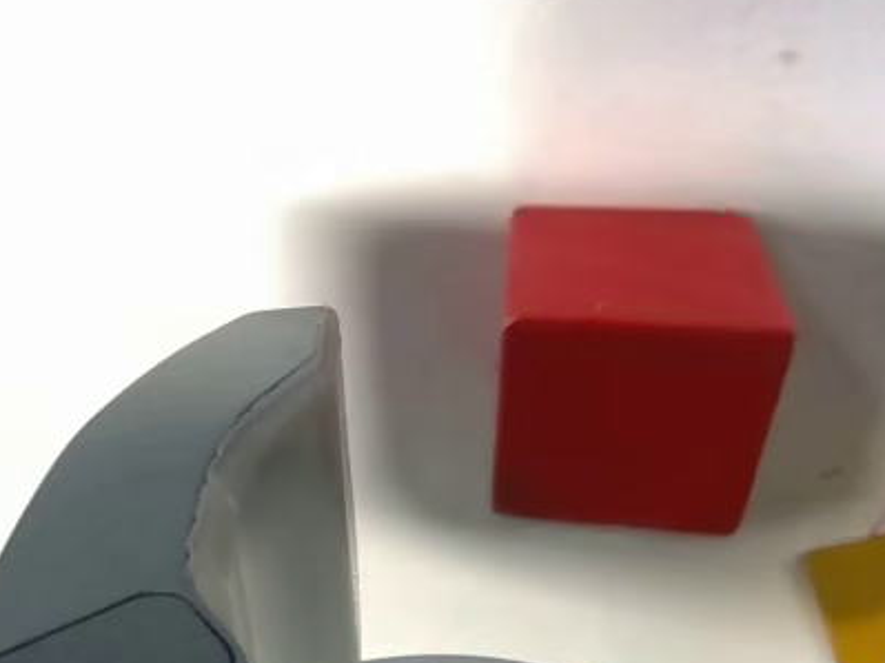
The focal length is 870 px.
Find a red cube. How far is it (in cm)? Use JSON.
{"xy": [642, 398], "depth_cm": 12.2}
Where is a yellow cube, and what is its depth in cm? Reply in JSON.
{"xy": [881, 604], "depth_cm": 19.1}
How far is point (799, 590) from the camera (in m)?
0.196
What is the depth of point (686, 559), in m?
0.197
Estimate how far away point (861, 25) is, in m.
0.129
